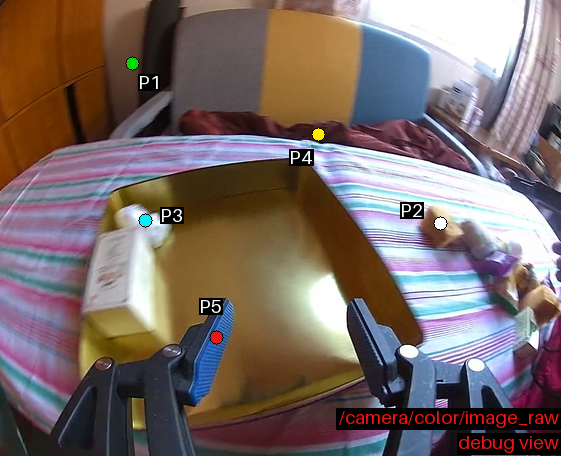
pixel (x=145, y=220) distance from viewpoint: 25.7 centimeters
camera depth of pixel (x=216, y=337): 8.9 centimeters
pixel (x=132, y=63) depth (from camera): 90.0 centimeters
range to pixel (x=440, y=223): 30.2 centimeters
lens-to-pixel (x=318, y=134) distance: 51.3 centimeters
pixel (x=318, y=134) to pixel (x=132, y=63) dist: 115.6 centimeters
